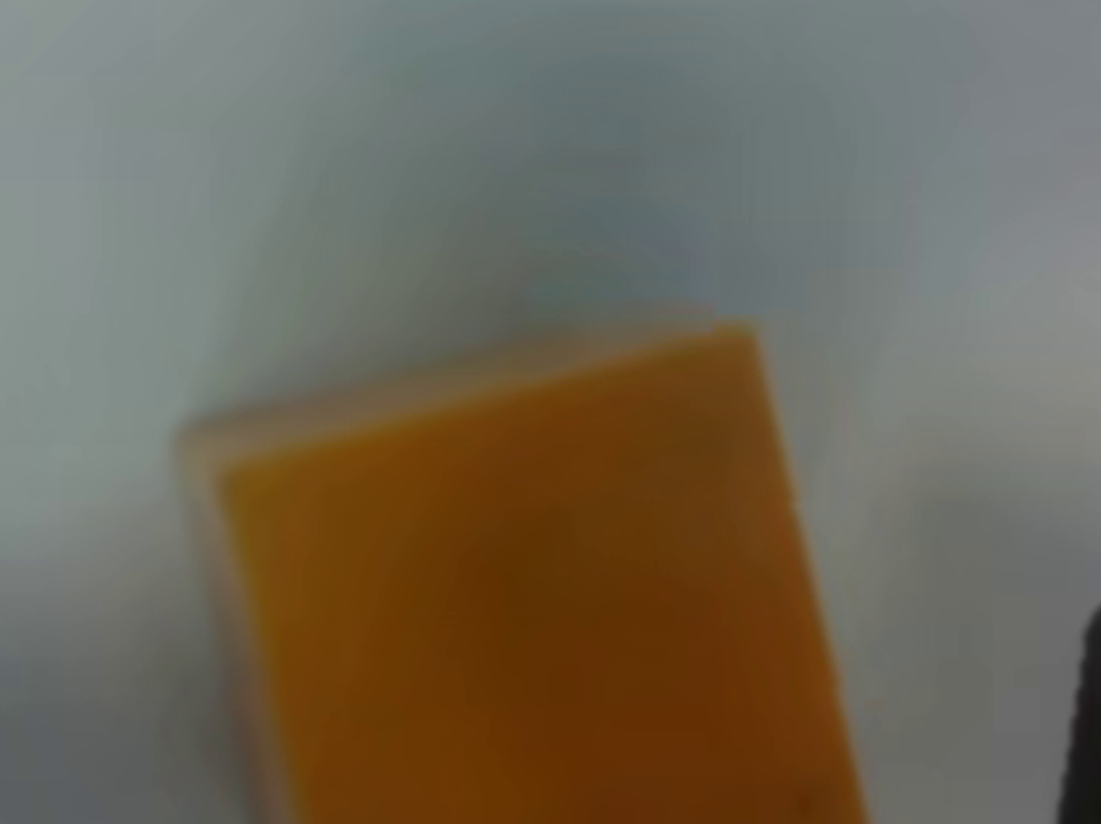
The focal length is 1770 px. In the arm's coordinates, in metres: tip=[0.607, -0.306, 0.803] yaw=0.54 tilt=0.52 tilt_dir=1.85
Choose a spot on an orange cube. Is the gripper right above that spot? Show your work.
Orange cube: pixel (531, 647)
Where the gripper would land: (379, 708)
Error right in the picture: about 0.011 m
Error up in the picture: about 0.004 m
Picture right, in the arm's axes = (cos(yaw), sin(yaw)) = (cos(0.54), sin(0.54)) = (0.858, 0.514)
Picture up, in the arm's axes = (-sin(yaw), cos(yaw)) = (-0.514, 0.858)
Move = error right * picture right + error up * picture up = 0.011 * (0.858, 0.514) + 0.004 * (-0.514, 0.858) = (0.007, 0.009) m
New position = tip + move = (0.607, -0.306) + (0.007, 0.009) = (0.614, -0.297) m
Distance to move = sqrt(0.007^2 + 0.009^2) = 0.011 m
Lined up (within 0.02 m)? 0.011 < 0.02, so yes
